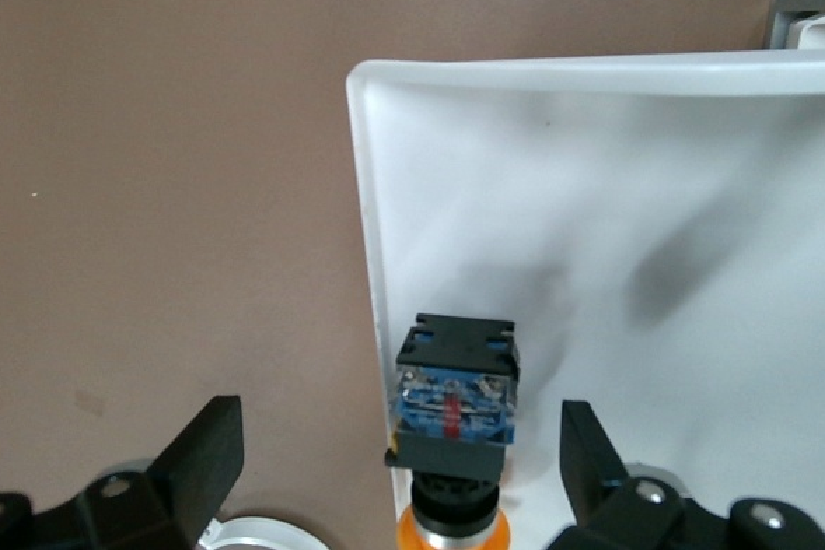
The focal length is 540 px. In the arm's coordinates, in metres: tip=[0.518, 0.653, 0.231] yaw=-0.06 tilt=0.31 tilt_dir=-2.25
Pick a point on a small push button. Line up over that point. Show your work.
Small push button: pixel (454, 403)
Spot straight below the gripper: (409, 404)
Error right in the image ≈ 0.014 m
Error up in the image ≈ 0.001 m
Image right, in the arm's axes = (cos(yaw), sin(yaw)) = (cos(-0.06), sin(-0.06)) = (0.998, -0.060)
Image up, in the arm's axes = (-sin(yaw), cos(yaw)) = (0.060, 0.998)
Move = error right · image right + error up · image up = 0.014 · (0.998, -0.060) + 0.001 · (0.060, 0.998) = (0.014, 0.000) m
Goal = tip + move = (0.518, 0.653) + (0.014, 0.000) = (0.532, 0.653) m
Distance to move = √(0.014² + 0.000²) = 0.014 m
Already lined up (within 0.02 m)? 0.014 < 0.02, so yes
